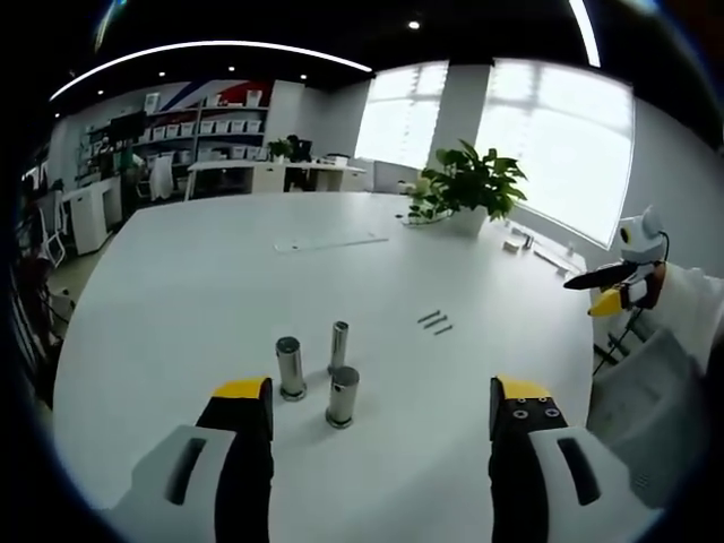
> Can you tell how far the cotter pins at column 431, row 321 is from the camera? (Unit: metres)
0.343
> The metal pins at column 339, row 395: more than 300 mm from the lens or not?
Nope
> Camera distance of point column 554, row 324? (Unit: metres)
0.398
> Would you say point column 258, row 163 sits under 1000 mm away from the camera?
Nope
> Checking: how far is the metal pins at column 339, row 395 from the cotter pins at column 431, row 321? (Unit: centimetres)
21.7
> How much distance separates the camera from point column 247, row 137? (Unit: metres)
3.735
